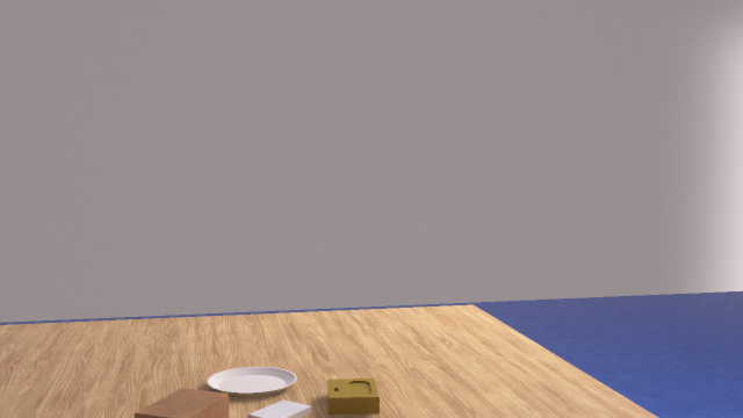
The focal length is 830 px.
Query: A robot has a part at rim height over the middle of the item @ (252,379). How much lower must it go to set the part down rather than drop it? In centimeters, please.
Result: 0.8
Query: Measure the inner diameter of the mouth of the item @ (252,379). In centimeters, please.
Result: 12.5
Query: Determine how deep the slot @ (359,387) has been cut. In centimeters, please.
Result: 0.3
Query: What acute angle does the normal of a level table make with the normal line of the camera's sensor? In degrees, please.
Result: 85
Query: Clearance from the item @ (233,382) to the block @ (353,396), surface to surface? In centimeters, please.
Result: 5.4
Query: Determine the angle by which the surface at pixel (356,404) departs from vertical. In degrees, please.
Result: 0
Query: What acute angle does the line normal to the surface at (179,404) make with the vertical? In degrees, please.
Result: 0
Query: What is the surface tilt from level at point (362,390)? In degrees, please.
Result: 3
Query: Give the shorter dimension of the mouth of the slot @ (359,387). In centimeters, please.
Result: 3.1
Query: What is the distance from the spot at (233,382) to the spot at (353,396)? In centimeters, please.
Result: 22.1
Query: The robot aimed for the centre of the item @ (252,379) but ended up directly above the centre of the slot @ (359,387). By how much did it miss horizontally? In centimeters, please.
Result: 17.8
